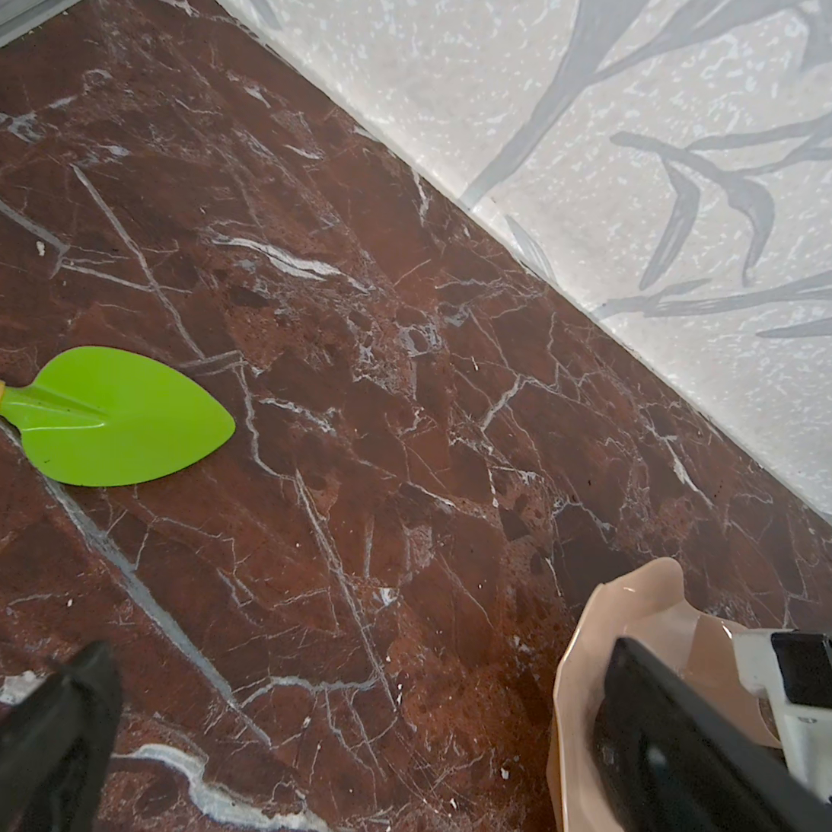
Which half of a non-mirrored copy of this photo contains the green spade located at x=122, y=416, right or left? -> left
Moving the green spade located at x=122, y=416 which way, left or right, would make it less off-centre in the picture? -> right
